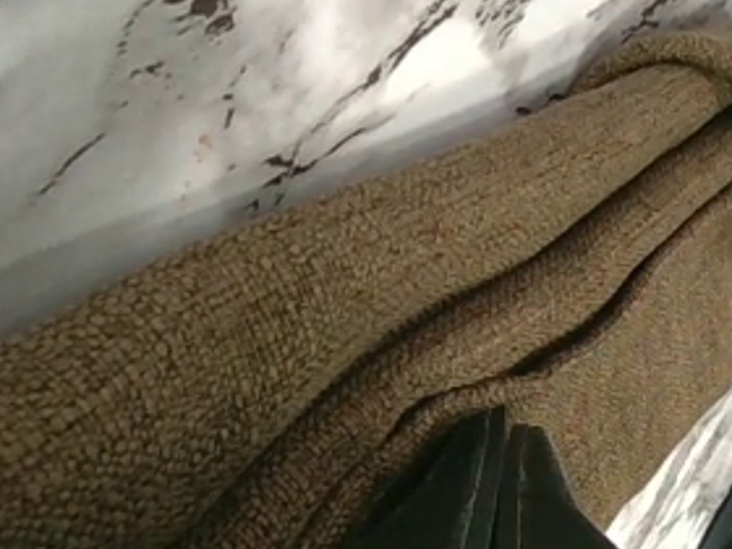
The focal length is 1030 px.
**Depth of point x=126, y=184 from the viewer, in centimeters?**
roughly 9.0 cm

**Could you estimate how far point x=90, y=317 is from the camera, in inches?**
roughly 3.4 in

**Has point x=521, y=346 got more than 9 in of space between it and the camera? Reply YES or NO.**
NO

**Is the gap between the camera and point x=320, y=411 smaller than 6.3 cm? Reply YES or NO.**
NO

